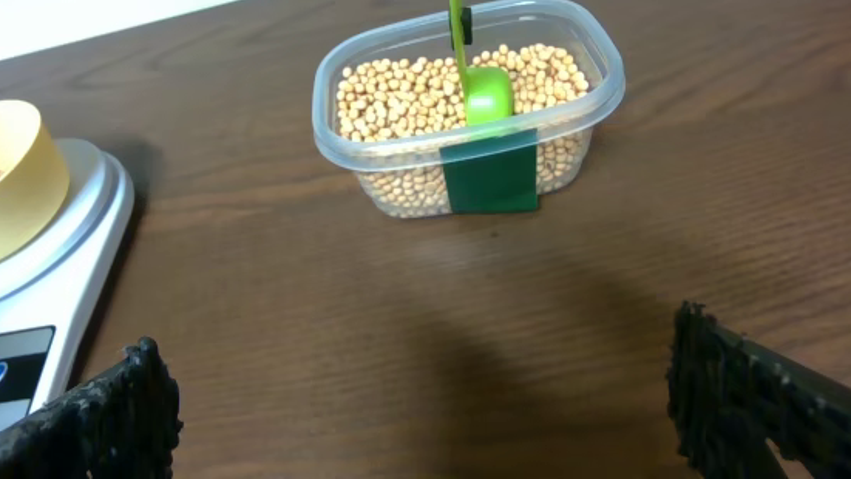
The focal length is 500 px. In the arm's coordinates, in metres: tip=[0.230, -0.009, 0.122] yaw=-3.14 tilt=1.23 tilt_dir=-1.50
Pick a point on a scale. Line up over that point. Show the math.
Scale: at (2, 317)
Going straight down, the gripper lands: below the image
Gap right in the image ≈ -0.253 m
Gap up in the image ≈ 0.107 m
Image right, in the arm's axes = (cos(yaw), sin(yaw)) = (cos(-3.14), sin(-3.14)) = (-1.000, -0.002)
Image up, in the arm's axes = (-sin(yaw), cos(yaw)) = (0.002, -1.000)
Move = gap right * image right + gap up * image up = -0.253 * (-1.000, -0.002) + 0.107 * (0.002, -1.000) = (0.253, -0.106) m
Goal = tip + move = (0.230, -0.009) + (0.253, -0.106) = (0.483, -0.115) m
Length of the move = sqrt(0.253^2 + (-0.106)^2) = 0.274 m
Lined up to begin with (within 0.02 m)? 0.274 >= 0.02, so no
